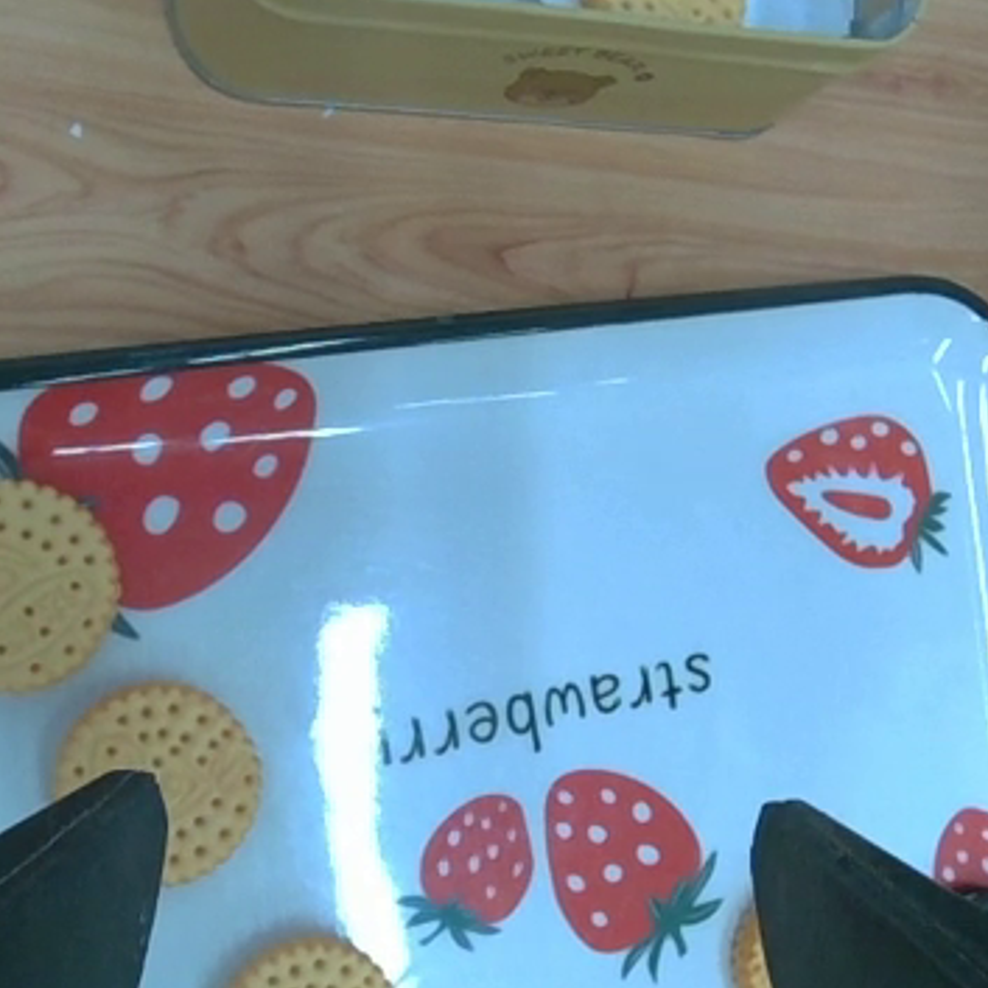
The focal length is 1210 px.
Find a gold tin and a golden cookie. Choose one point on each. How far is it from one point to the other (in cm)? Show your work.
Gold tin: pixel (300, 43), depth ~ 27.7 cm
Golden cookie: pixel (4, 580), depth ~ 27.0 cm
Gap across the image ~ 14.1 cm
Depth gap = 27.7 - 27.0 = 0.7 cm
Straight-line distance = sqrt(gap across the image**2 + depth gap**2) = sqrt(14.1**2 + 0.7**2) = 14.1 cm
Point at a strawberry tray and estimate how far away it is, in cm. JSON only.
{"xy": [589, 569], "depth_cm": 33.4}
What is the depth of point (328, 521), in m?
0.31
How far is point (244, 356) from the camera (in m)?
0.29
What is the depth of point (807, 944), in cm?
12.6
